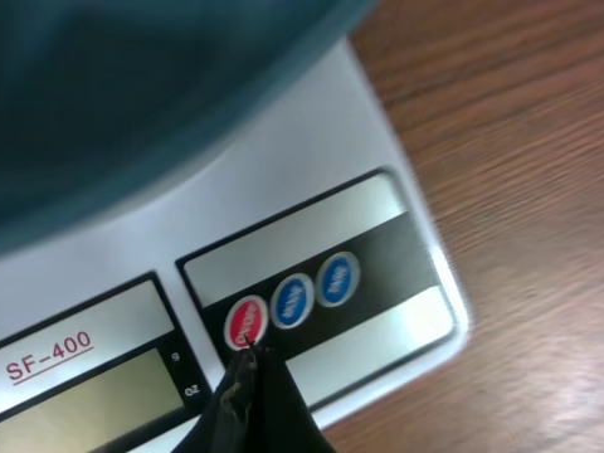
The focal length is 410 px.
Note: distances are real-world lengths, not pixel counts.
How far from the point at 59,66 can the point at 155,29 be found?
0.094 feet

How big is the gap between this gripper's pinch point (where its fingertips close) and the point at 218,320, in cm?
2.4

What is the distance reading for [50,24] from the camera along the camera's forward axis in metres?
0.11

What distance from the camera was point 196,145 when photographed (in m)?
0.11

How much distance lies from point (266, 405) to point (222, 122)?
77mm

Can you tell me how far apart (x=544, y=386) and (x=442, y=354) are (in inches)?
1.86

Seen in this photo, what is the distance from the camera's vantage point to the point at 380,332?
0.400 feet

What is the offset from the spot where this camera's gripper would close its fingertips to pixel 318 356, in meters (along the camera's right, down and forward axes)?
(0.014, 0.003, 0.023)

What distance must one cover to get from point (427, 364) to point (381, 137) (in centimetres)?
6.9

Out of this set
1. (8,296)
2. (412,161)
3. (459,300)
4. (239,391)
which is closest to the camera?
(239,391)

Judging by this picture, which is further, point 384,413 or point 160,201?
point 384,413

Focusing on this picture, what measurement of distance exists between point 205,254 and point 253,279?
0.01m

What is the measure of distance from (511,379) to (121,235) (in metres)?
0.14

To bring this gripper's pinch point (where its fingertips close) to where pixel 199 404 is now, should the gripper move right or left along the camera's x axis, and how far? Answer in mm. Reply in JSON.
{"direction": "left", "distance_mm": 19}

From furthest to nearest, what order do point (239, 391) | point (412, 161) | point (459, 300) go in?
1. point (412, 161)
2. point (459, 300)
3. point (239, 391)

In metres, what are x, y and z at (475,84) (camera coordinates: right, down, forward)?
(0.064, -0.052, 0.157)

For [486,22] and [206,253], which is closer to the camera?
[206,253]

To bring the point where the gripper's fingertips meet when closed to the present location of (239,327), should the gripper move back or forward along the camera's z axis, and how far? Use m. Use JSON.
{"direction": "forward", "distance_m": 0.019}

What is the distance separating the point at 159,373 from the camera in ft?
0.36

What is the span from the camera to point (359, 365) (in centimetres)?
12.0

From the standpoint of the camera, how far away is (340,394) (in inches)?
4.70

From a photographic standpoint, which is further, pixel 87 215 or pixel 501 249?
pixel 501 249

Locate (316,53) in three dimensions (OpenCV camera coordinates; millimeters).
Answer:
(4, -52, 124)

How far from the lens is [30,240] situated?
0.336 ft

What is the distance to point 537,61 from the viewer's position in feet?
0.53

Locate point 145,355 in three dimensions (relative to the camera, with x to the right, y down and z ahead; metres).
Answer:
(-0.043, 0.035, 0.108)

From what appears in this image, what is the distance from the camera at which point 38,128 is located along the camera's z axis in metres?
0.11
